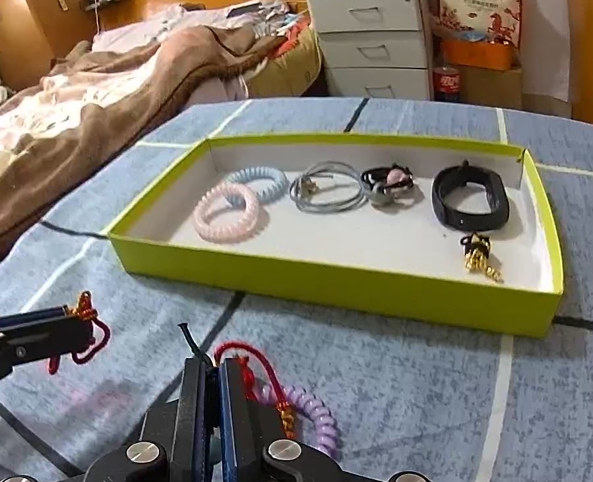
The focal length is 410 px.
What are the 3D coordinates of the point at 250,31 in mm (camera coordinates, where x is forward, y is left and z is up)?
(1338, 131, 762)

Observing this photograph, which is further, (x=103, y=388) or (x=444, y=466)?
(x=103, y=388)

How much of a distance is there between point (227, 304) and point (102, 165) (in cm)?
56.9

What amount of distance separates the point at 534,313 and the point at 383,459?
0.325 ft

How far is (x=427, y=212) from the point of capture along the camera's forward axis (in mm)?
271

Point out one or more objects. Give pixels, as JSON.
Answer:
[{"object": "purple coil tie", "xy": [312, 413]}]

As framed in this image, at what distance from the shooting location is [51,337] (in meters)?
0.153

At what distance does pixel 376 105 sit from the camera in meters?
0.429

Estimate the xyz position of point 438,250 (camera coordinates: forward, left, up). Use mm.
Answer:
(240, -88, -5)

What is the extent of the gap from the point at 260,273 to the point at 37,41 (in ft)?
7.879

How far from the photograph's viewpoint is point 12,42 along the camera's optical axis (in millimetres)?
1847

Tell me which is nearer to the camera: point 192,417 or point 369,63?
point 192,417

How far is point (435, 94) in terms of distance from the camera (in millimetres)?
1421

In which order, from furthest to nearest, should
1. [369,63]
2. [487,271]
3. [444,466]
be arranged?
[369,63] > [487,271] > [444,466]

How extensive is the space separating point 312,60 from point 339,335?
1.316m

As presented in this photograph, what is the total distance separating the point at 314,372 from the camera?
19.0 centimetres

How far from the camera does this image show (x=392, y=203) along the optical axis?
0.284 metres

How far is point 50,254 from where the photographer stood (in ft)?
0.988
